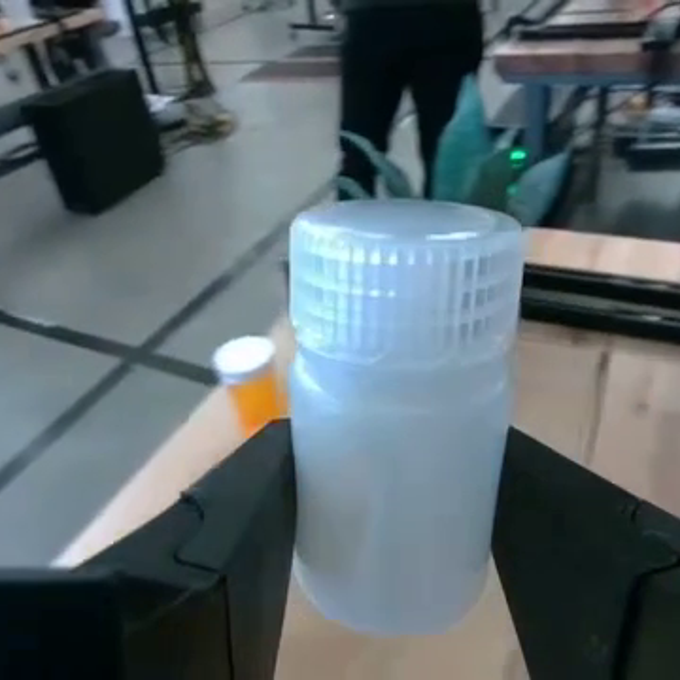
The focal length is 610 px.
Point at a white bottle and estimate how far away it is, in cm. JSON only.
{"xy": [401, 407], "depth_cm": 8.3}
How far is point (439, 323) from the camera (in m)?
0.079
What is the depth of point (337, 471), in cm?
8.9
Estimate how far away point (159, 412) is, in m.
1.903
